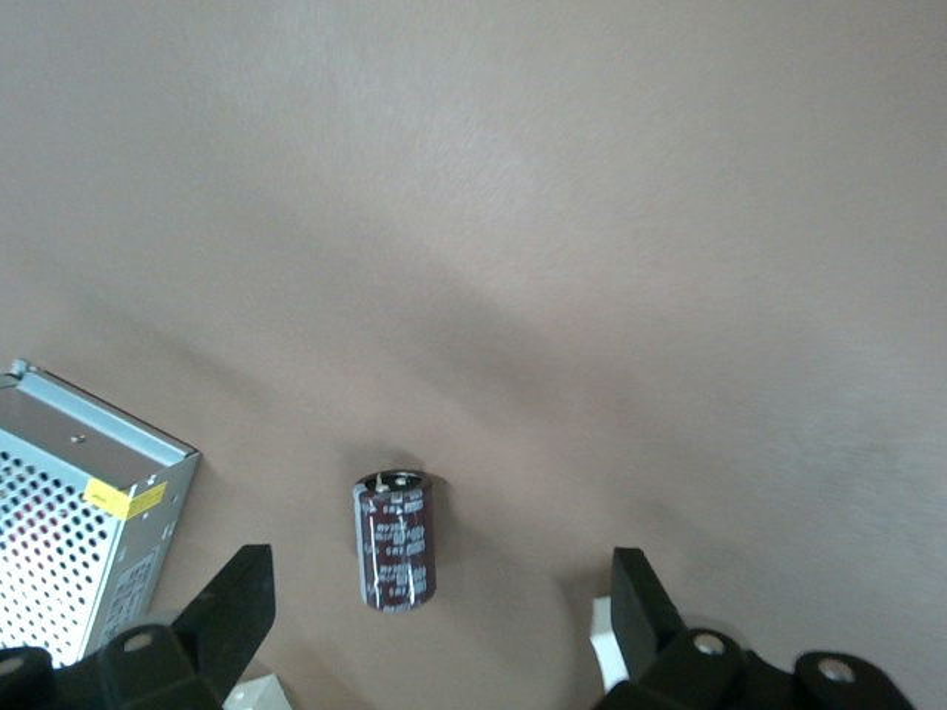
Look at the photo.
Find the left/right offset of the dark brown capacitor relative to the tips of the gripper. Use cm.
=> Around 2.2 cm to the left.
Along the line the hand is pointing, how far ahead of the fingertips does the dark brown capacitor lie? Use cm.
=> That'd be 4.9 cm.
